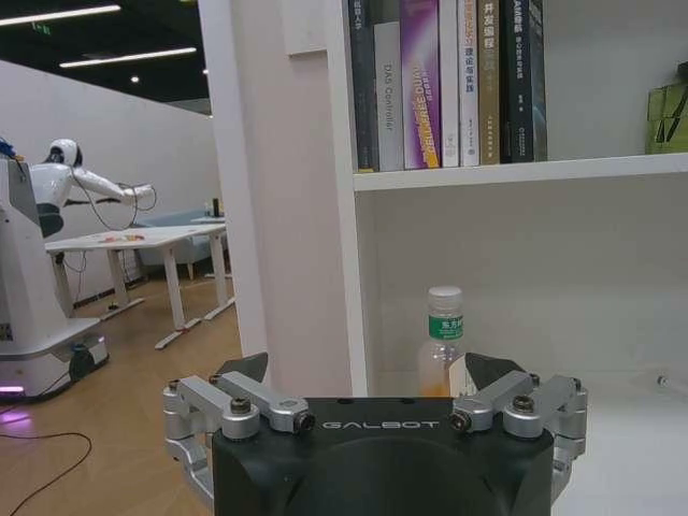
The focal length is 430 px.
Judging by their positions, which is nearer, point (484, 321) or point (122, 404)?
point (484, 321)

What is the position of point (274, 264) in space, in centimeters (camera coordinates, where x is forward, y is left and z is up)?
(76.3, 12.7, 0.5)

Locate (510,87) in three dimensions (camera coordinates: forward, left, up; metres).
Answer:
(0.460, -0.173, 0.192)

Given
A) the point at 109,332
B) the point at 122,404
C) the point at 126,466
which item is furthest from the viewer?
the point at 109,332

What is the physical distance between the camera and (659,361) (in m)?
0.699

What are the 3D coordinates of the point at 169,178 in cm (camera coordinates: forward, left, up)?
(483.3, 198.1, 99.6)

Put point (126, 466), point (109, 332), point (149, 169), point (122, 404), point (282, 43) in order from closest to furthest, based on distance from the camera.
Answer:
point (282, 43), point (126, 466), point (122, 404), point (109, 332), point (149, 169)

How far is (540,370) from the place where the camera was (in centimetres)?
72.4

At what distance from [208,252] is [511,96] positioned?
14.580 feet

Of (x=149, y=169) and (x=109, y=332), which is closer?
(x=109, y=332)

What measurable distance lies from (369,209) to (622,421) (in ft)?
1.466

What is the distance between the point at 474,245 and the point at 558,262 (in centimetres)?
13.3

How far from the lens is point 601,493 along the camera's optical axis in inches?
18.03

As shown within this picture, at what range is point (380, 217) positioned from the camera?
0.702 meters

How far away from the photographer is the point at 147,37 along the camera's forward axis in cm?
497.4

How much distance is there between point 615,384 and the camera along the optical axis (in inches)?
26.65

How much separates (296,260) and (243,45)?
35.7 centimetres

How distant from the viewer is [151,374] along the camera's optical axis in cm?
246.0

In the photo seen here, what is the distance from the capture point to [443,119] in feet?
1.601

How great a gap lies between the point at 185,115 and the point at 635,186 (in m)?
5.316

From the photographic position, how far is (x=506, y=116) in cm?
46.9

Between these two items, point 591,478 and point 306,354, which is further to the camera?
point 306,354

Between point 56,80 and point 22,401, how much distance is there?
9.195ft
